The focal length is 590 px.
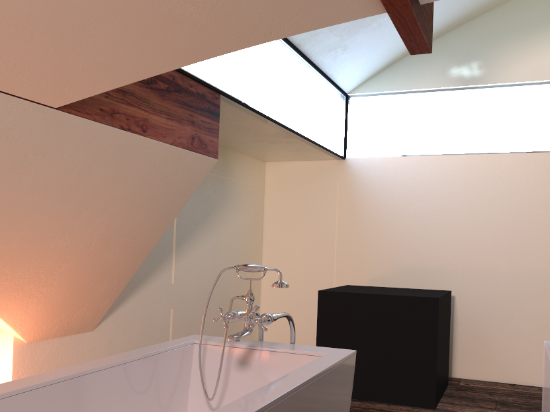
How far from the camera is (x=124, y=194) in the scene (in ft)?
9.05

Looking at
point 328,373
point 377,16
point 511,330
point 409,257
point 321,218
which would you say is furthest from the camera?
point 321,218

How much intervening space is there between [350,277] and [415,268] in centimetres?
60

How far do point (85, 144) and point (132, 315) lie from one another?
176cm

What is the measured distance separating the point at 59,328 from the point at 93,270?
423mm

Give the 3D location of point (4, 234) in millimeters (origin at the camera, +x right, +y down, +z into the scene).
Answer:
(-1065, 113, 2322)

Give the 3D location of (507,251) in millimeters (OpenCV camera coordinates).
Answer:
(1937, 381, 4847)

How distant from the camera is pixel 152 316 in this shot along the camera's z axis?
4.01m

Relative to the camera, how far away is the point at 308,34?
13.9ft

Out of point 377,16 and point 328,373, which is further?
point 377,16

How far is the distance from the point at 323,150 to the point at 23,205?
3.06m

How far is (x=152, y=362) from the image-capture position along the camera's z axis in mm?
2322

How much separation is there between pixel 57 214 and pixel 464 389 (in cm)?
348

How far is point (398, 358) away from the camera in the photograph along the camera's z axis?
4044 mm

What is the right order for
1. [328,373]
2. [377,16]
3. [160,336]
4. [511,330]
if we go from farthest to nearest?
[511,330] → [377,16] → [160,336] → [328,373]

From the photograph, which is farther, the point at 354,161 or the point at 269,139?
the point at 354,161

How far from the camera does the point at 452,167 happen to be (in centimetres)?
509

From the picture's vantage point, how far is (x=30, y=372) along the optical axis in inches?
119

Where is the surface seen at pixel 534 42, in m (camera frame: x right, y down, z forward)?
(2.17, -1.36, 4.96)

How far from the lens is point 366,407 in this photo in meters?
3.96

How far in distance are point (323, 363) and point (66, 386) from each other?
0.91m

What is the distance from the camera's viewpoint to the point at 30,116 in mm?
2042
